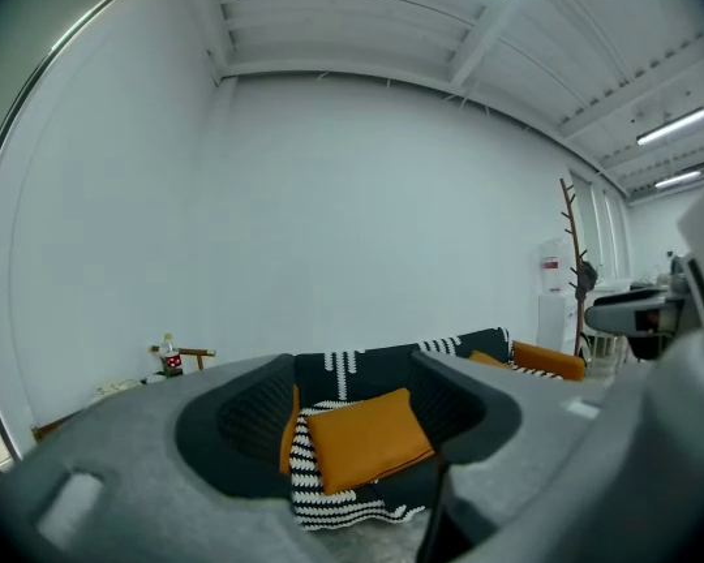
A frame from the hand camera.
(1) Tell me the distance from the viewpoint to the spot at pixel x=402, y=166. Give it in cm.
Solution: 122.5 cm.
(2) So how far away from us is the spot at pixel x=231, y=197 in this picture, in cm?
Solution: 106.8 cm.
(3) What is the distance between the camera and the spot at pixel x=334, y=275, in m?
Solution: 1.165 m.
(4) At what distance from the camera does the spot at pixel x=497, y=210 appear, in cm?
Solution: 134.2 cm.
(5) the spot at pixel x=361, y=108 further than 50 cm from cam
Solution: Yes.
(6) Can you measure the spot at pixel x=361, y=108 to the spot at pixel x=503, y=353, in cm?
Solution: 214.3 cm.
